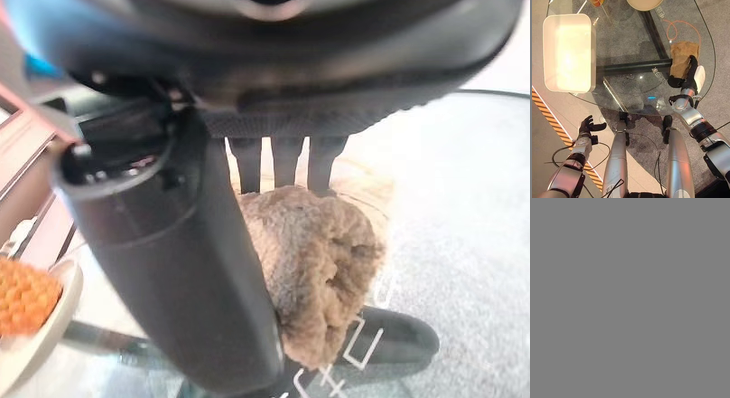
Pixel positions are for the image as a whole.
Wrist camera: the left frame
**Question:** closest to cam between the point at [327, 147] and the point at [227, 292]? Use a full sentence.
**Answer:** Between the point at [327, 147] and the point at [227, 292], the one that comes first in depth is the point at [227, 292].

**Question:** Under 200 mm from the camera, the point at [416, 352]? Reply YES or NO.
**Answer:** YES.

**Question:** From where this photo was taken, how far away is the point at [183, 273]? Use a full sentence.
**Answer:** Along the camera's viewing axis, the point at [183, 273] is 60 mm out.

**Question:** distance camera the point at [110, 207]
Use a full sentence.
**Answer:** The distance between the lens and the point at [110, 207] is 50 mm.

**Question:** How far away does the point at [301, 79] sit from the point where this was shot? Use a full sentence.
**Answer:** Looking through the camera, the point at [301, 79] is about 49 mm away.

**Question:** Distance of the point at [285, 316] from the lens? Use a full sentence.
**Answer:** The z-distance from the camera to the point at [285, 316] is 86 mm.

